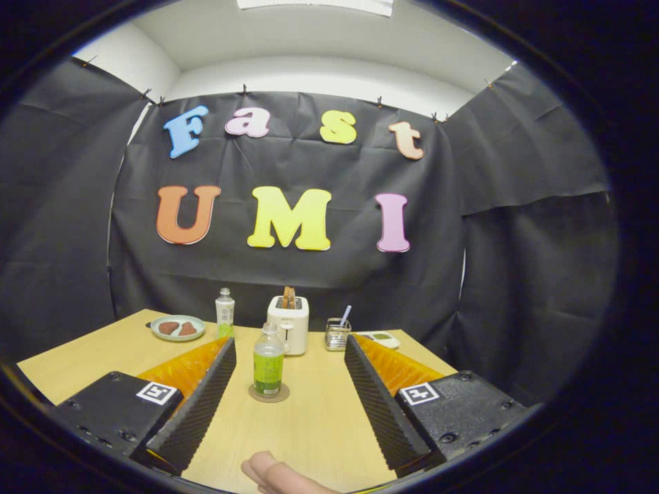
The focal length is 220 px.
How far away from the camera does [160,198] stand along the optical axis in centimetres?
78.1

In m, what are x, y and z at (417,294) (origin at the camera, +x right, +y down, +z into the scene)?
(0.418, 0.250, 0.962)

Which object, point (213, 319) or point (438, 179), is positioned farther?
point (438, 179)

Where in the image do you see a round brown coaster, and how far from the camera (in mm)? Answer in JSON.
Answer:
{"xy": [268, 394], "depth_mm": 368}

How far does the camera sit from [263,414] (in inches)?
11.74

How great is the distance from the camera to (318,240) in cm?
91.5

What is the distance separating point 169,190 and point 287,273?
711 mm

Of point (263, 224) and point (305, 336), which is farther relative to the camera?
point (263, 224)

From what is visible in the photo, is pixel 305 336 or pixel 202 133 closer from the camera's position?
pixel 305 336

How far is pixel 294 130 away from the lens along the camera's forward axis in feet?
3.103

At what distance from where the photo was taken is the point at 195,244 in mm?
809

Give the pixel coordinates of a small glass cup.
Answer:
[337,335]

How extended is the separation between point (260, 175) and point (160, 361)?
905 millimetres

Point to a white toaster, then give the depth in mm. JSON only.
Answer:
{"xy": [290, 322], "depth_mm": 585}

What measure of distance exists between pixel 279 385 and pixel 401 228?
0.850 meters

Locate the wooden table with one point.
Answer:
(315, 426)

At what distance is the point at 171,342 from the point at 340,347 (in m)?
0.553

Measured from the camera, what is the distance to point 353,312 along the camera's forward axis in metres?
0.913

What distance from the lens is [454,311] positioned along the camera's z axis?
0.969 meters

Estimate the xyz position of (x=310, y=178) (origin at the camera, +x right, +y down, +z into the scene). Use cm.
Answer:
(-7.6, -35.3, 94.4)

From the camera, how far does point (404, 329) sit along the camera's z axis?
37.19 inches

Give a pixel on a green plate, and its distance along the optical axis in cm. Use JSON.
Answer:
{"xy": [178, 327], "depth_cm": 59.2}
